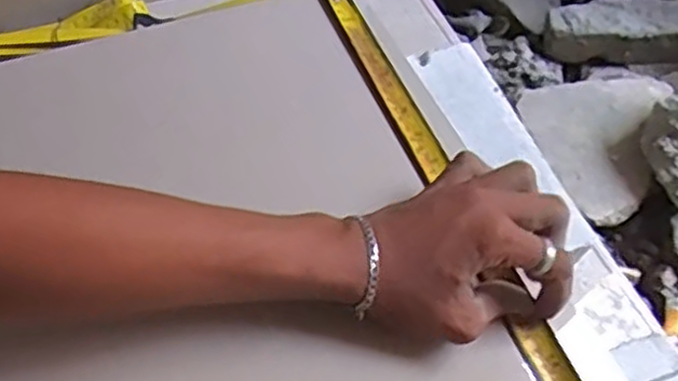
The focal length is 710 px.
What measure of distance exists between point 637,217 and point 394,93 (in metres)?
0.32

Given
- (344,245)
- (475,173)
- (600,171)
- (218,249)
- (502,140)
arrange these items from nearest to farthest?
(218,249) → (344,245) → (475,173) → (502,140) → (600,171)

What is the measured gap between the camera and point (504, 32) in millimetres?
856

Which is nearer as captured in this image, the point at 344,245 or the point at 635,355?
the point at 344,245

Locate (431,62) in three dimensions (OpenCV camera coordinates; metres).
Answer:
(0.073, -0.106, 0.599)

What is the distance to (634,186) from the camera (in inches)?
28.67

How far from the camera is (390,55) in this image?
23.20 inches

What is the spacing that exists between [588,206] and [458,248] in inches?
13.81

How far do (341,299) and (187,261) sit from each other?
4.07 inches

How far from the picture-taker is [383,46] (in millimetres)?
592

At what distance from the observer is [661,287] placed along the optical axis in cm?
72.9

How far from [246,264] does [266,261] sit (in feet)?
0.04

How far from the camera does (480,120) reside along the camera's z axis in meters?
0.57

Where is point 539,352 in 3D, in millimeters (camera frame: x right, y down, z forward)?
(119, 99, 466)

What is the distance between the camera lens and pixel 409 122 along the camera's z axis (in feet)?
1.80

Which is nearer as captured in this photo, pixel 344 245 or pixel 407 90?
pixel 344 245

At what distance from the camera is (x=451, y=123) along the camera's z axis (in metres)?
0.57

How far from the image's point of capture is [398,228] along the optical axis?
0.43 meters

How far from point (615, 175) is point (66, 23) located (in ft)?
1.77

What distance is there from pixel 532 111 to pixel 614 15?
13.9cm

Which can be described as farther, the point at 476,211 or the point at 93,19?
the point at 93,19

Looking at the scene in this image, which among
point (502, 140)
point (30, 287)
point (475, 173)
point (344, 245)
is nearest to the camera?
point (30, 287)

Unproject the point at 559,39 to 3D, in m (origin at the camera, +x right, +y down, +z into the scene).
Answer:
(0.229, -0.161, 0.800)
